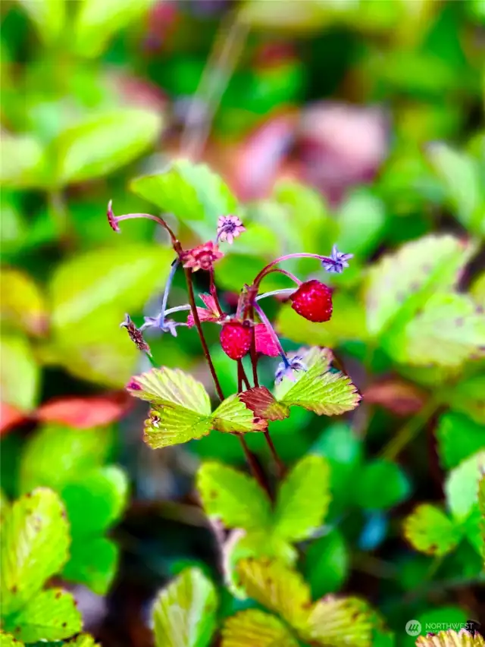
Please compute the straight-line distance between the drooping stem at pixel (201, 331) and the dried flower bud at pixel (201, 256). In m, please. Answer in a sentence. The segment joining the drooping stem at pixel (201, 331) and the dried flower bud at pixel (201, 256) has a length of 0.021 m.
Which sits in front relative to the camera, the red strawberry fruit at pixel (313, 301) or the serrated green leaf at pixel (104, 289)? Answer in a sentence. When the red strawberry fruit at pixel (313, 301) and the serrated green leaf at pixel (104, 289) are compared by distance to the camera, the closer is the red strawberry fruit.
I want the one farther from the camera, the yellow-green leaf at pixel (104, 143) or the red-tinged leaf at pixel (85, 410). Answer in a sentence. Between the yellow-green leaf at pixel (104, 143) and the red-tinged leaf at pixel (85, 410), the more distant from the lens is the yellow-green leaf.
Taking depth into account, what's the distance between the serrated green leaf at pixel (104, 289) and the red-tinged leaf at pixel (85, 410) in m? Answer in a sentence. Measured point to point, the serrated green leaf at pixel (104, 289) and the red-tinged leaf at pixel (85, 410) are 0.050 m apart.
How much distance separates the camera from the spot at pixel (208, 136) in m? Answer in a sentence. The range from the camera to the spot at pixel (208, 136) is 0.424 m.
